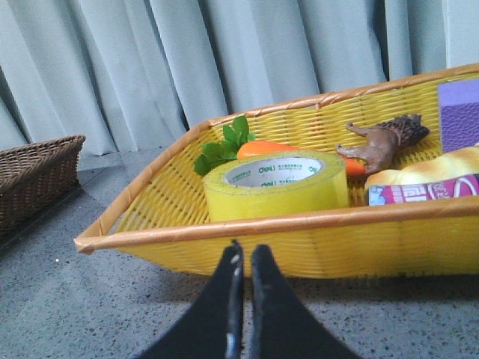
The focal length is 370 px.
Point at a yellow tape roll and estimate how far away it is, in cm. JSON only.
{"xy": [311, 188], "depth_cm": 24.2}
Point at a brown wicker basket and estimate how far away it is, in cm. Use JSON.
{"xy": [37, 171], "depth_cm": 47.9}
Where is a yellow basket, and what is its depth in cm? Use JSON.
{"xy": [420, 238], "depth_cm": 19.0}
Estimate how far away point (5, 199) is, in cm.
43.6
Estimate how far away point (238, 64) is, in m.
0.63
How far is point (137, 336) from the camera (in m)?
0.24
